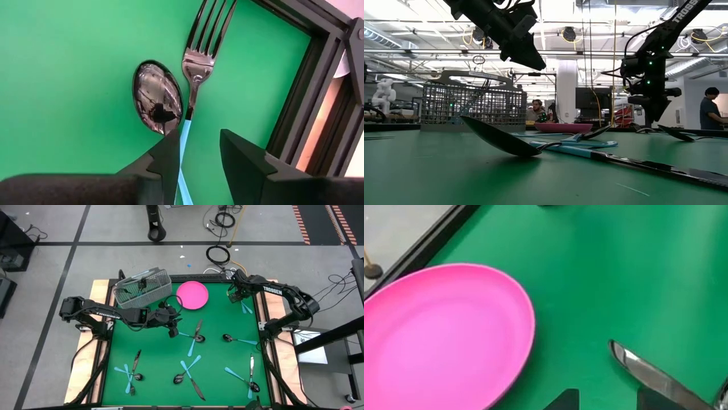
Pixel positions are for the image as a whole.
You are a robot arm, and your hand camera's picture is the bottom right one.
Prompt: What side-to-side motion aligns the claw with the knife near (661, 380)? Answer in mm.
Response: Right 54mm

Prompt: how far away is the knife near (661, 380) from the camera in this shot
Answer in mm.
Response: 270mm

